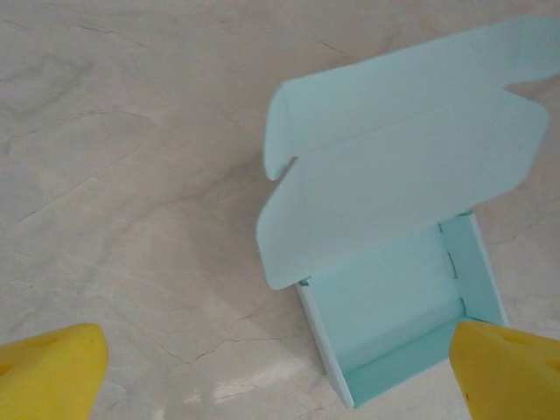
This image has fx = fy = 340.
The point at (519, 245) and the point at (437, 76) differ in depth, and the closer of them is the point at (437, 76).
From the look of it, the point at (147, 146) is 10.3 inches from the camera.
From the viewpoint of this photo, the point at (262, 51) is 11.0 inches away.
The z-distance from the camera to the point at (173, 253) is 10.5 inches.
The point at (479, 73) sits 7.7 inches from the camera.
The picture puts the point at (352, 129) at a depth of 7.2 inches.
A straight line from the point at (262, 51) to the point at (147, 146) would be 4.7 inches long.
